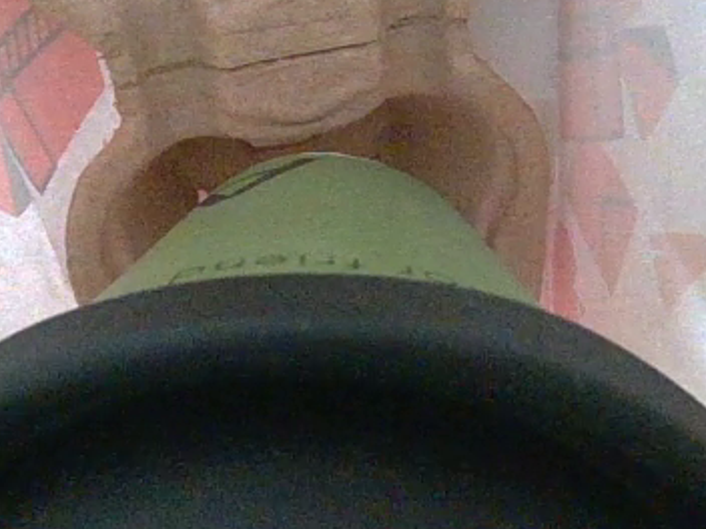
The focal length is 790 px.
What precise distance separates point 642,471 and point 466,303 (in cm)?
1.8

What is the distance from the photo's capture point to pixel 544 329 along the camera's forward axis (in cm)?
5.8

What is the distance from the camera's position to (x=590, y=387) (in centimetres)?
5.5

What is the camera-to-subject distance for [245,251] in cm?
7.9

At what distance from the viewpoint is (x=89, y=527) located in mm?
52

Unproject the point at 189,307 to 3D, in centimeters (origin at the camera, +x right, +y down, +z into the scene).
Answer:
(-1.2, 0.3, 5.6)

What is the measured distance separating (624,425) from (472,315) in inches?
0.51

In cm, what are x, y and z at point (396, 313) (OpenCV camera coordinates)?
(0.3, 0.3, 5.4)

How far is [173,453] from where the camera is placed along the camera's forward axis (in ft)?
0.18

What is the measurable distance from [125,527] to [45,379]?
0.01 meters

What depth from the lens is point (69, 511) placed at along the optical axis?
0.05 metres

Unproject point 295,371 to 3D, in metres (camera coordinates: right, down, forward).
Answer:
(-0.004, 0.008, 0.055)

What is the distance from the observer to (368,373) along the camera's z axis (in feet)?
0.18

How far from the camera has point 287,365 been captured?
5.4cm

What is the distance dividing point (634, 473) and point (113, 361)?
0.129 feet

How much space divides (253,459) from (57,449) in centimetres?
1.6

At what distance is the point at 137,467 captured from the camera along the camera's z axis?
0.177 feet
